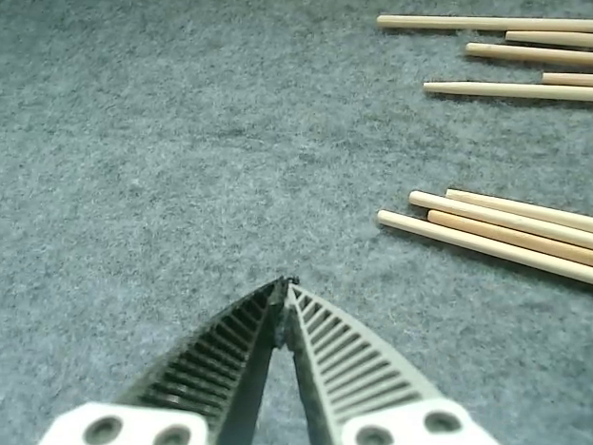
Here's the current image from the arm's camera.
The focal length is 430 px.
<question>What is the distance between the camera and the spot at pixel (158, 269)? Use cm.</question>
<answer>About 19.8cm</answer>
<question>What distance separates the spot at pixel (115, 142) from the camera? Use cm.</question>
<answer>About 23.9cm</answer>
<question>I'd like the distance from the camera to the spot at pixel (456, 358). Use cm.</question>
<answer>About 15.1cm</answer>
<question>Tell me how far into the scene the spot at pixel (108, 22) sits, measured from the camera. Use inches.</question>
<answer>About 11.5in</answer>
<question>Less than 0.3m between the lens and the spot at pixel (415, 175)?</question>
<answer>Yes</answer>
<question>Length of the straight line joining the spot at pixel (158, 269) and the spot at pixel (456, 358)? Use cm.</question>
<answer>About 13.1cm</answer>
